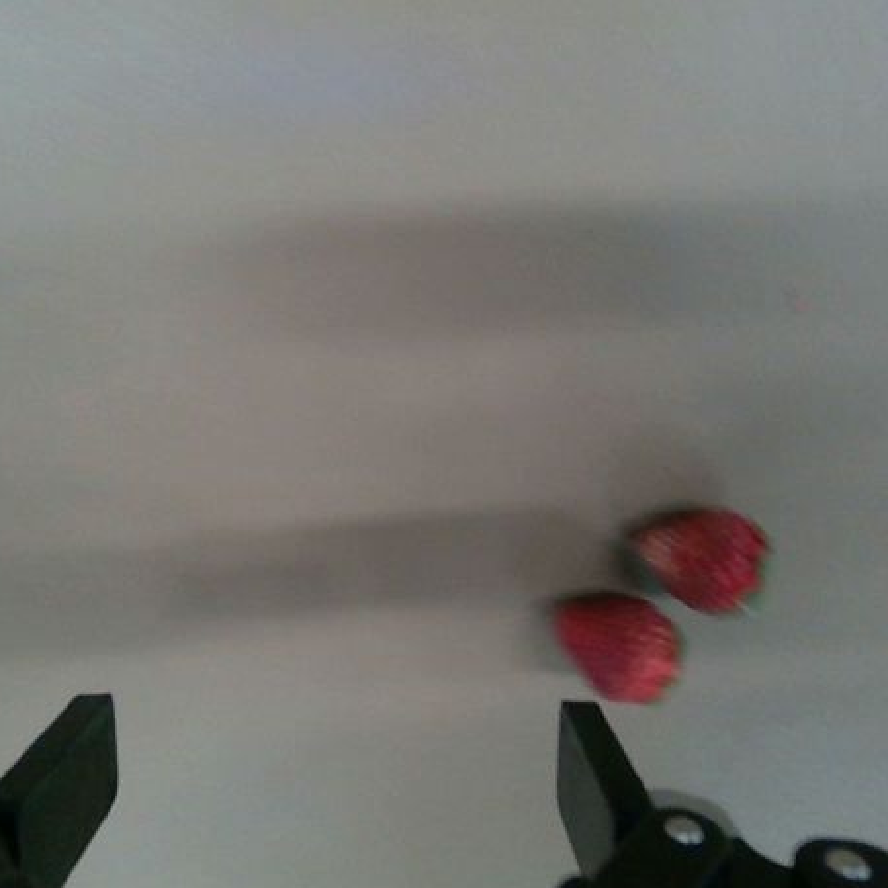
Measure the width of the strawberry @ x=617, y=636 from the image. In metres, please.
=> About 0.033 metres, judging by the image.
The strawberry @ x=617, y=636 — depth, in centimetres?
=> About 22.5 centimetres from the camera.
